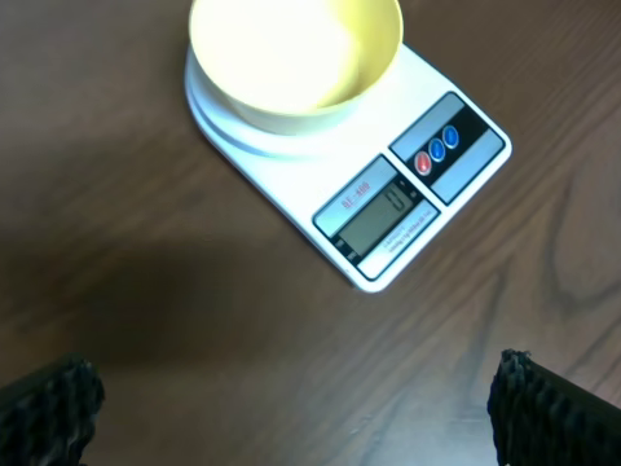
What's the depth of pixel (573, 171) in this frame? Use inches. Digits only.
12.1
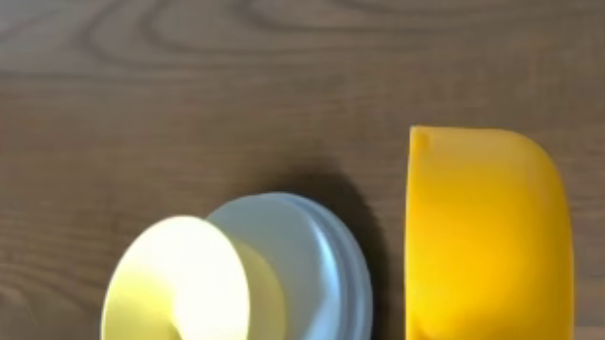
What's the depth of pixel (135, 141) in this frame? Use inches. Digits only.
21.9
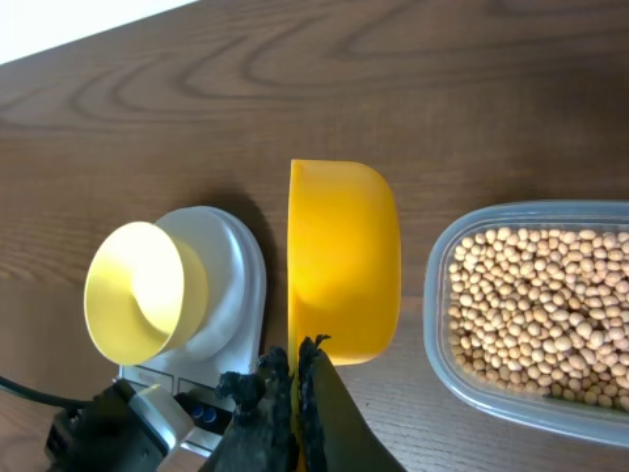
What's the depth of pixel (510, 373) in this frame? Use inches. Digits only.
9.9
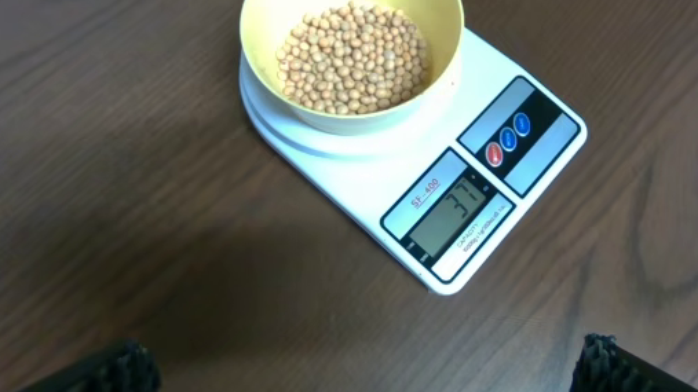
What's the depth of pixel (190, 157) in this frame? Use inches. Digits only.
12.0
